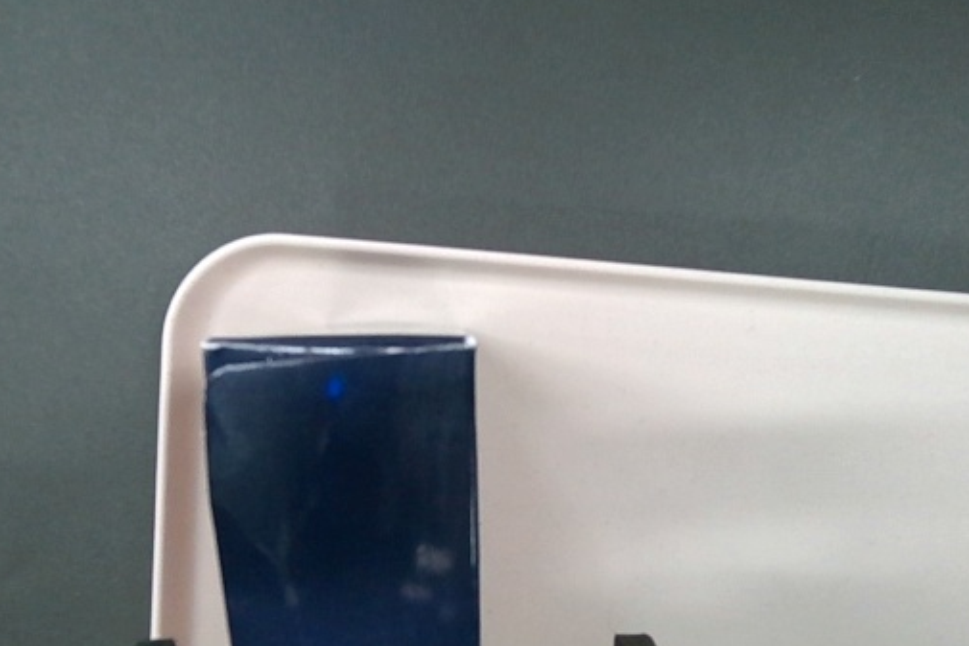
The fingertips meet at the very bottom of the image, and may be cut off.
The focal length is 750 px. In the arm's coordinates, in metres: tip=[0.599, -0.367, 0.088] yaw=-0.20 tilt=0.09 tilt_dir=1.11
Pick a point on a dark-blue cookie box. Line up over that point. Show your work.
Dark-blue cookie box: at (344, 543)
Going straight down, the gripper lands at: (389, 637)
Gap right in the picture ≈ -0.006 m
Gap up in the picture ≈ 0.029 m
Picture right, in the arm's axes = (cos(yaw), sin(yaw)) = (cos(-0.20), sin(-0.20)) = (0.980, -0.199)
Picture up, in the arm's axes = (-sin(yaw), cos(yaw)) = (0.199, 0.980)
Move = gap right * picture right + gap up * picture up = -0.006 * (0.980, -0.199) + 0.029 * (0.199, 0.980) = (0.000, 0.030) m
Target = tip + move = (0.599, -0.367) + (0.000, 0.030) = (0.599, -0.337) m
Distance to move = sqrt(0.000^2 + 0.030^2) = 0.030 m
Already lined up (within 0.02 m)? 0.030 >= 0.02, so no
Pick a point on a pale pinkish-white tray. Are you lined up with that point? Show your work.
Pale pinkish-white tray: at (747, 466)
Going straight down, the gripper lands at: (389, 637)
Gap right in the picture ≈ 0.114 m
Gap up in the picture ≈ 0.023 m
Picture right, in the arm's axes = (cos(yaw), sin(yaw)) = (cos(-0.20), sin(-0.20)) = (0.980, -0.199)
Picture up, in the arm's axes = (-sin(yaw), cos(yaw)) = (0.199, 0.980)
Move = gap right * picture right + gap up * picture up = 0.114 * (0.980, -0.199) + 0.023 * (0.199, 0.980) = (0.116, 0.000) m
Target = tip + move = (0.599, -0.367) + (0.116, 0.000) = (0.715, -0.367) m
Distance to move = sqrt(0.116^2 + 0.000^2) = 0.116 m
Lined up (within 0.02 m)? 0.116 >= 0.02, so no
